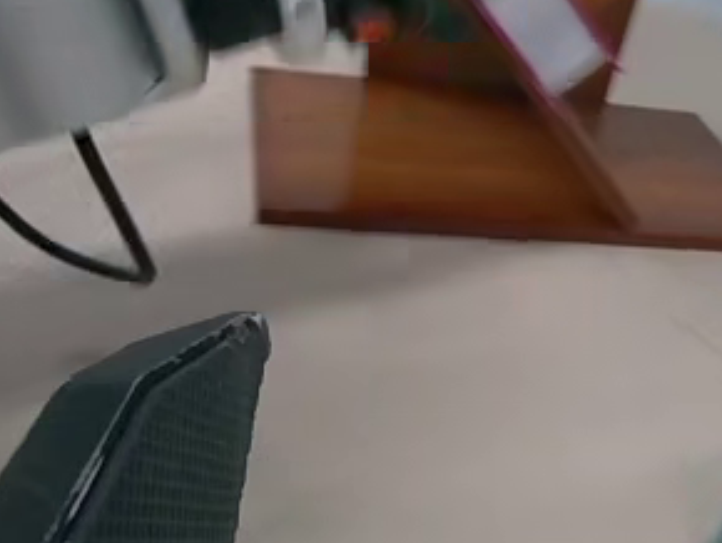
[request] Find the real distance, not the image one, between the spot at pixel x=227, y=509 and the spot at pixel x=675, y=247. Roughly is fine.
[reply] ~17 inches.
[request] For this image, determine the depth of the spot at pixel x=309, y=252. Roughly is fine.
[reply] ~17 inches.
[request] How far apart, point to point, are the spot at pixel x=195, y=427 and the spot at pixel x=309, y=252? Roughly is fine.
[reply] ~14 inches.
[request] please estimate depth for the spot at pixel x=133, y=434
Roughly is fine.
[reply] ~3 inches.
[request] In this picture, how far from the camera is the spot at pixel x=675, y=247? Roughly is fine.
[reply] ~20 inches.
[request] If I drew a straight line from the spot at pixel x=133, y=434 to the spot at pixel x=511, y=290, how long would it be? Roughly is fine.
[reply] ~15 inches.
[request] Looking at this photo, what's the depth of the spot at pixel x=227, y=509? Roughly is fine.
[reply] ~4 inches.
